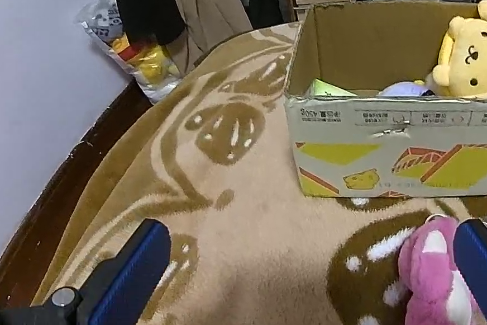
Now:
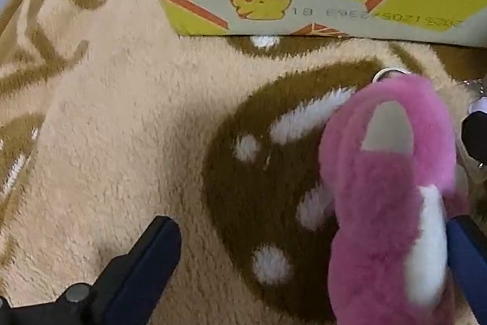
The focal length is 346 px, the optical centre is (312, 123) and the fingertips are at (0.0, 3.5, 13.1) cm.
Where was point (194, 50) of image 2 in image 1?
[315, 205]
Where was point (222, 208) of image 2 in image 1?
[339, 296]
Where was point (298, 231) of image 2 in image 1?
[384, 306]
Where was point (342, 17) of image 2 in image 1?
[406, 187]
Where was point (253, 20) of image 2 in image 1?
[355, 189]
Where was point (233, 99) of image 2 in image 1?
[343, 235]
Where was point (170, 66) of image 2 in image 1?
[301, 214]
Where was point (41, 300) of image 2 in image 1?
out of view
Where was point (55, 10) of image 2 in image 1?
[193, 160]
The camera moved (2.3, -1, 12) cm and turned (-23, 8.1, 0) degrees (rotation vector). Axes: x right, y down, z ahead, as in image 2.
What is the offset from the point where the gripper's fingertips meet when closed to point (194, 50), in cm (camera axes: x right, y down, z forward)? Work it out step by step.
In image 1: (315, 205)
Lens distortion: too large to triangulate
Depth ≈ 17.2 cm
Right of the camera ≈ -6.2 cm
Down from the camera ≈ -3.8 cm
From the fingertips = (right, down, depth) − fingertips = (-6.2, -3.8, 17.2) − (0.0, 3.5, 13.1) = (-6.2, -7.3, 4.1) cm
Between the fingers? no
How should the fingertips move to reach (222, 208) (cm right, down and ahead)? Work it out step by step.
In image 1: (339, 296)
Lens distortion: too large to triangulate
Depth ≈ 14.2 cm
Right of the camera ≈ -3.9 cm
Down from the camera ≈ 3.6 cm
From the fingertips = (right, down, depth) − fingertips = (-3.9, 3.6, 14.2) − (0.0, 3.5, 13.1) = (-3.9, 0.1, 1.1) cm
Between the fingers? maybe
